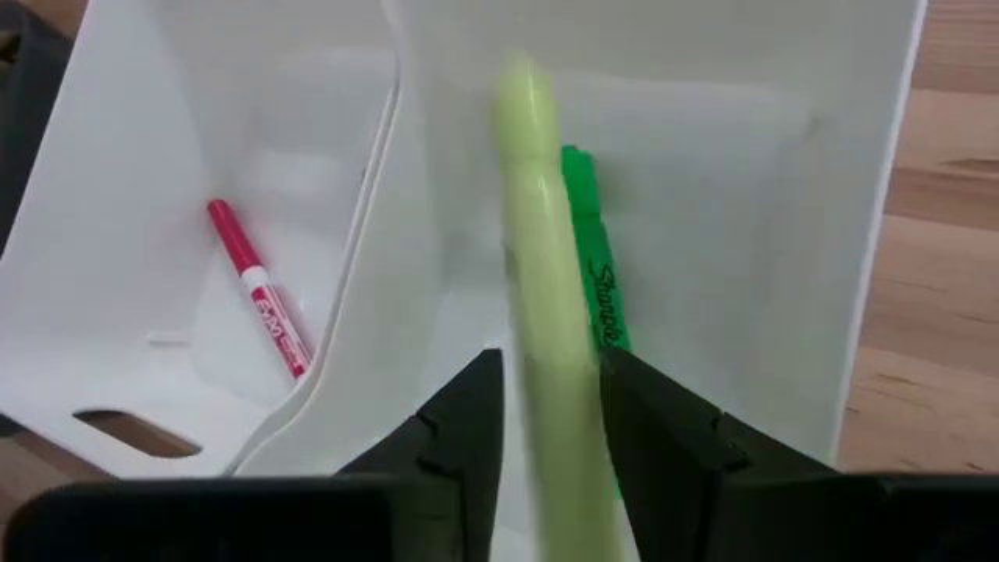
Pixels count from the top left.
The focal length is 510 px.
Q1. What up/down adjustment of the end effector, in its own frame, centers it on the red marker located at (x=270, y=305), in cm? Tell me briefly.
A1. You'd move 3.5 cm down.

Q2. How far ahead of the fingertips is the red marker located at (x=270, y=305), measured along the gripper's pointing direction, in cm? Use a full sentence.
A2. The approach-axis offset between the TCP and the red marker located at (x=270, y=305) is 11.6 cm.

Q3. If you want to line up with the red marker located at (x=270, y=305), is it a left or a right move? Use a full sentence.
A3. Aligning the TCP with the red marker located at (x=270, y=305) requires a shift to the left.

